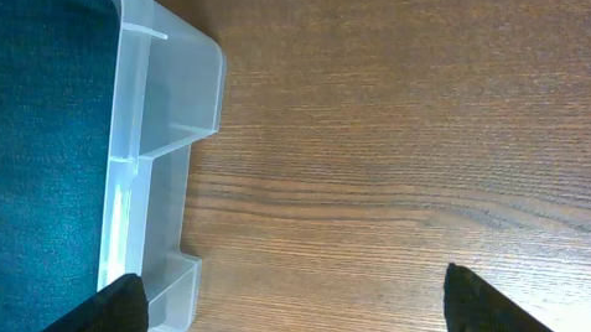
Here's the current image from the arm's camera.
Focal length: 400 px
lens-to-spot at (286, 0) distance ... 28.1 cm
front-most of the spot at (582, 247), the spot at (144, 321) ... the spot at (144, 321)
the spot at (276, 226) camera range ... 30.5 cm
